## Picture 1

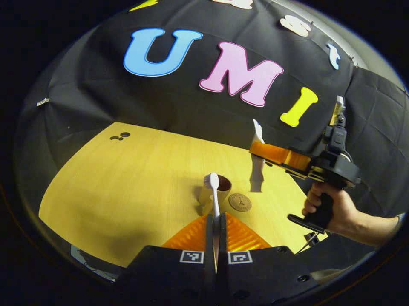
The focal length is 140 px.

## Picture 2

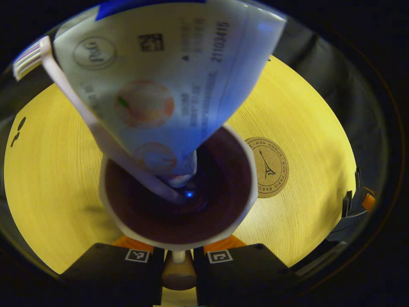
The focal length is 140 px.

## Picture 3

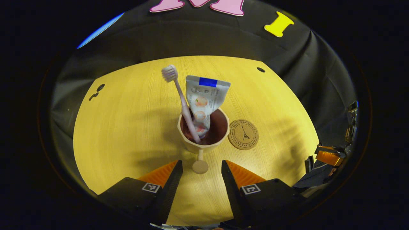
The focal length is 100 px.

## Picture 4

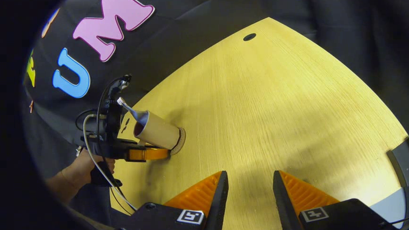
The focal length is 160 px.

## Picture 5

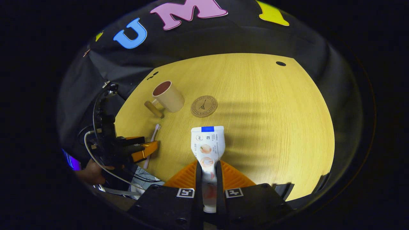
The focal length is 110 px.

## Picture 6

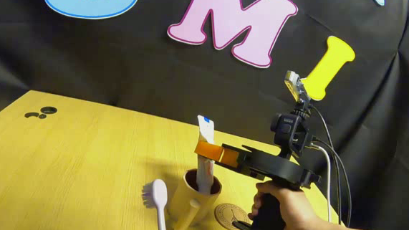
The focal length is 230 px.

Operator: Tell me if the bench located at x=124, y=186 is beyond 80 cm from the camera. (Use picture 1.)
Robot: No.
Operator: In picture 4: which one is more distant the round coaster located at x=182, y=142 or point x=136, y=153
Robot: The more distant is the round coaster located at x=182, y=142.
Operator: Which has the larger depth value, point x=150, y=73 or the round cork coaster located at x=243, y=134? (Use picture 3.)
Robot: Point x=150, y=73 is further away.
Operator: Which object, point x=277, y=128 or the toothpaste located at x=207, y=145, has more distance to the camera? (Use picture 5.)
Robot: Point x=277, y=128 is farther.
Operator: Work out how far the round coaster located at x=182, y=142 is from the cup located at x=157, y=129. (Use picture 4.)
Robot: It's about 7.6 cm.
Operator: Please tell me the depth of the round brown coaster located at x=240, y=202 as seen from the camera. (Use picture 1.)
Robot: Close to 44.0 cm.
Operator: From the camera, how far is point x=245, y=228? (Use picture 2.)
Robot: 14.5 cm from the camera.
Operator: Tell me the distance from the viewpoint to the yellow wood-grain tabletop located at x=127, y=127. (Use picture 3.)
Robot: The depth is 21.4 cm.
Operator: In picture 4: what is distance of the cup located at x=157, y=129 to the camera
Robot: It's about 35.5 cm away.
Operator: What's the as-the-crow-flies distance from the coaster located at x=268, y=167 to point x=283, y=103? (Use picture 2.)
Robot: Straight line: 17.6 cm.
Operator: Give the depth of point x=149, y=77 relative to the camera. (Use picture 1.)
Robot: Point x=149, y=77 sits about 49.3 cm away.
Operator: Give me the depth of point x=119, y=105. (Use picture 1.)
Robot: Close to 57.5 cm.
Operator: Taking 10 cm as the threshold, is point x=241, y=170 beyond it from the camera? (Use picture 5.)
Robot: Yes.
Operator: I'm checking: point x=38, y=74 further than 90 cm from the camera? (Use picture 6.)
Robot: No.
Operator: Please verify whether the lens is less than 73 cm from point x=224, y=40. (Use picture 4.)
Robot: Yes.
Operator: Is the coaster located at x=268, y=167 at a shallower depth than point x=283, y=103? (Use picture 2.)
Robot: Yes.
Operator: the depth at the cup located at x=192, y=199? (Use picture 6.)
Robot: The camera is 34.5 cm from the cup located at x=192, y=199.
